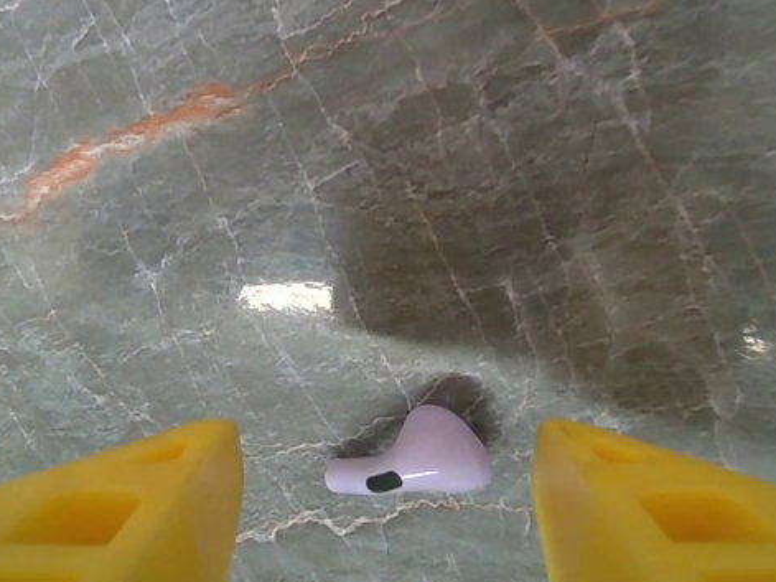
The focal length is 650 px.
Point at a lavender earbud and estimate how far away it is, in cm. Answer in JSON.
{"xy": [435, 454], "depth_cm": 10.4}
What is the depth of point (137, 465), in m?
0.07
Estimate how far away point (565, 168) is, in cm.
9.3
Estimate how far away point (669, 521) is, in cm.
7.1
